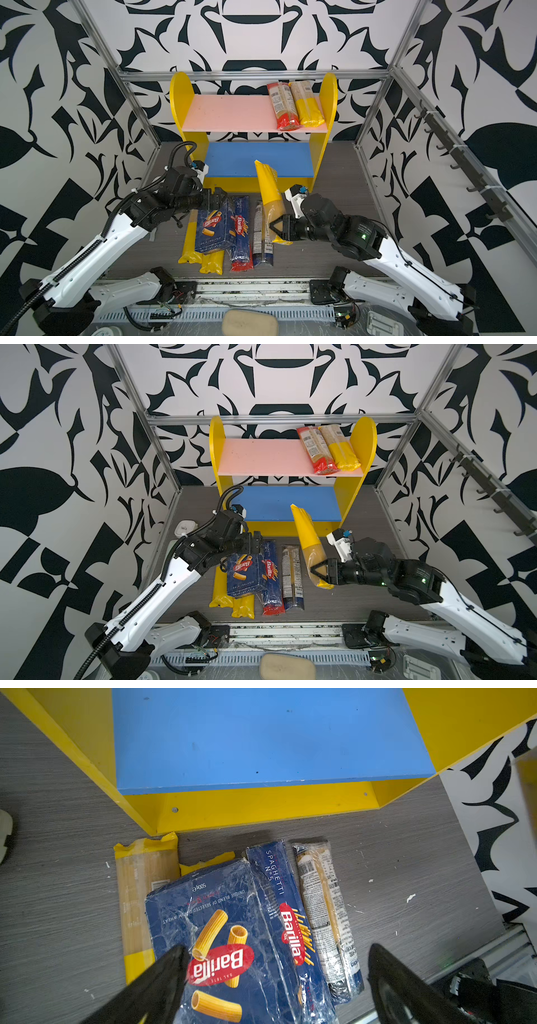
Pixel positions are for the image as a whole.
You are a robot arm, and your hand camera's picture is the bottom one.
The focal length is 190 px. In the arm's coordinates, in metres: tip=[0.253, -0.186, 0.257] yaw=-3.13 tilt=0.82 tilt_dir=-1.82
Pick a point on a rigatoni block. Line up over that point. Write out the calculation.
Rigatoni block: pixel (226, 935)
Spot straight below the gripper: (241, 933)
Error right in the picture ≈ -0.016 m
Error up in the picture ≈ -0.003 m
Picture right, in the arm's axes = (cos(yaw), sin(yaw)) = (cos(-3.13), sin(-3.13)) = (-1.000, -0.012)
Picture up, in the arm's axes = (-sin(yaw), cos(yaw)) = (0.012, -1.000)
Move = error right × picture right + error up × picture up = -0.016 × (-1.000, -0.012) + (-0.003) × (0.012, -1.000) = (0.016, 0.003) m
Target = tip + move = (0.253, -0.186) + (0.016, 0.003) = (0.269, -0.183) m
Distance to move = √(0.016² + 0.003²) = 0.016 m
Lined up before the move (within 0.02 m)? 0.016 < 0.02, so yes
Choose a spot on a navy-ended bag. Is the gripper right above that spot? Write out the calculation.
Navy-ended bag: pixel (322, 909)
Spot straight below the gripper: (241, 933)
Error right in the picture ≈ 0.154 m
Error up in the picture ≈ 0.026 m
Picture right, in the arm's axes = (cos(yaw), sin(yaw)) = (cos(-3.13), sin(-3.13)) = (-1.000, -0.012)
Picture up, in the arm's axes = (-sin(yaw), cos(yaw)) = (0.012, -1.000)
Move = error right × picture right + error up × picture up = 0.154 × (-1.000, -0.012) + 0.026 × (0.012, -1.000) = (-0.154, -0.028) m
Target = tip + move = (0.253, -0.186) + (-0.154, -0.028) = (0.099, -0.214) m
Distance to move = √((-0.154)² + (-0.028)²) = 0.157 m
Lined up (within 0.02 m)? 0.157 ≥ 0.02, so no
